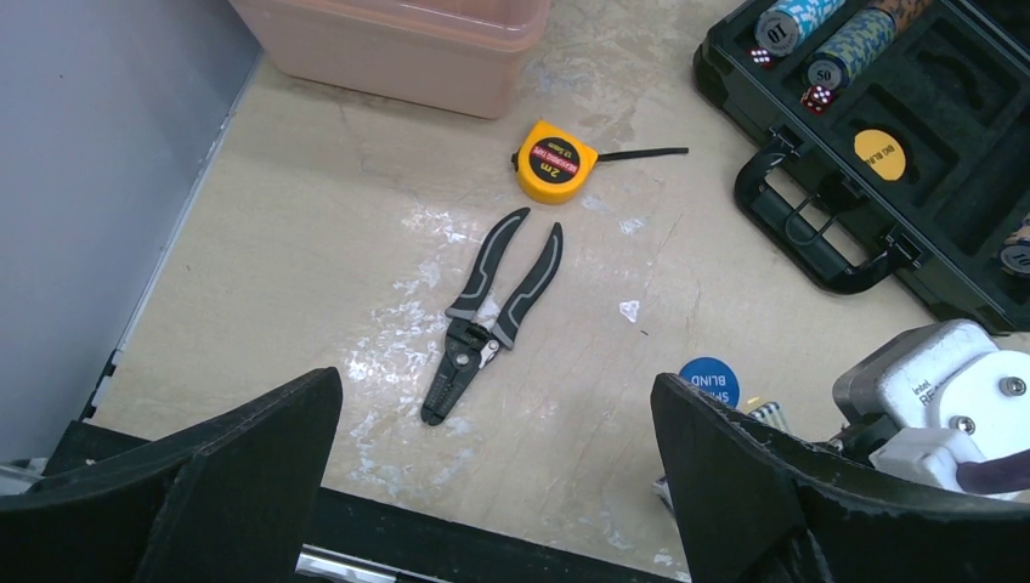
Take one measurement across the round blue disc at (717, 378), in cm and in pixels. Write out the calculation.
Actual size ≈ 4.3 cm
Opposite edges: (690, 362), (739, 392)
Apparent size = √((739 - 690)² + (392 - 362)²) = 57 px
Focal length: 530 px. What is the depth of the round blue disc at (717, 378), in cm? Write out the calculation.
Depth = focal length × actual size / apparent size = 530 × 4.3 / 57 = 40.0 cm
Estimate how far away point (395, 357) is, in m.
0.378
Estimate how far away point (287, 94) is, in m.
0.418
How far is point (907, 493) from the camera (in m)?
0.068
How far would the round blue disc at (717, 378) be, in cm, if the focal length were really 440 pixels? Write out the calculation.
Depth = focal length × actual size / apparent size = 440 × 4.3 / 57 = 33.2 cm
